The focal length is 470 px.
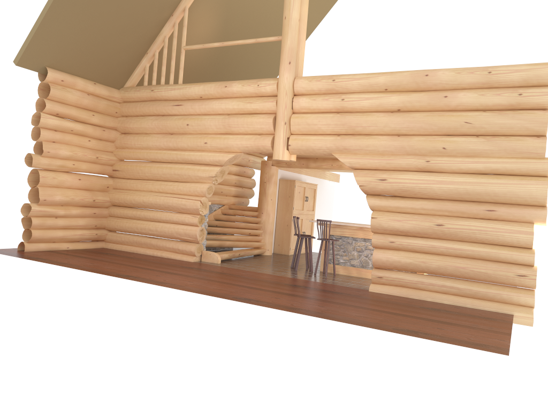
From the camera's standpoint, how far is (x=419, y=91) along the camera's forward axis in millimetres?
9530

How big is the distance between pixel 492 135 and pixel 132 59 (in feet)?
30.0

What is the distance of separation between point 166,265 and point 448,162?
21.0 feet

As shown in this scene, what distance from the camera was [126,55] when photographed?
1249cm

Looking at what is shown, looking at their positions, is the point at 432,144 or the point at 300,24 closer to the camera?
the point at 432,144

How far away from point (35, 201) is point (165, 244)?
10.8 ft

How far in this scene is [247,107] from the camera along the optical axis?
11239 mm

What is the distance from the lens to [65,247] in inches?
472

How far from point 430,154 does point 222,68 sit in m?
8.47

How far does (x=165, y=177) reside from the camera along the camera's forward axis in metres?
12.4

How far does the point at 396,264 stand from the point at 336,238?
8.65ft

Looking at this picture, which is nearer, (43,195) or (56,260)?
(56,260)

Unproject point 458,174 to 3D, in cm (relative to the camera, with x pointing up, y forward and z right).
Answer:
(59, 901, 351)

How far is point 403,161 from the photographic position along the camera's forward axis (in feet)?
31.0

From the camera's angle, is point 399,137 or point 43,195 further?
point 43,195

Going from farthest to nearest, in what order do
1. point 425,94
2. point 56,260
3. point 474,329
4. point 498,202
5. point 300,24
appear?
point 300,24 → point 56,260 → point 425,94 → point 498,202 → point 474,329

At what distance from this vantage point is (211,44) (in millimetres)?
11956

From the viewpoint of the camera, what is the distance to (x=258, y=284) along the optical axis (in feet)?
30.5

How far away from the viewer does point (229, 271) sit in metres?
10.7

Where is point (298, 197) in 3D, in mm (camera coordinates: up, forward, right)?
(270, 15469, 794)

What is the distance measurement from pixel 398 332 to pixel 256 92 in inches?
267

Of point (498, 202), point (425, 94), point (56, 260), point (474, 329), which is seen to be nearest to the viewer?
point (474, 329)

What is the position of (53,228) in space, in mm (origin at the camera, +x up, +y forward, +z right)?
(-578, 11773, -5463)
